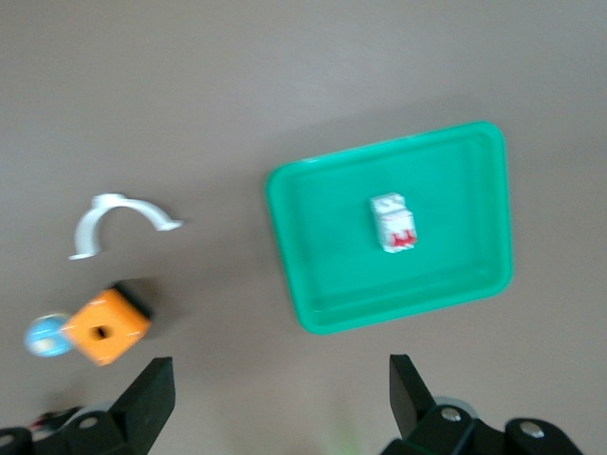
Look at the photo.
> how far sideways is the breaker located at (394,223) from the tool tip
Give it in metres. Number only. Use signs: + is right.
0.130
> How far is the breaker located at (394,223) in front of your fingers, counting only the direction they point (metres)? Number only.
0.324
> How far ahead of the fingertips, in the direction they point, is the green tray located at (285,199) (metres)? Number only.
0.363
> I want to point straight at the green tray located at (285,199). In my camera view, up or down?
up
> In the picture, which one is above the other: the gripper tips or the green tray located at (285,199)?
the green tray located at (285,199)
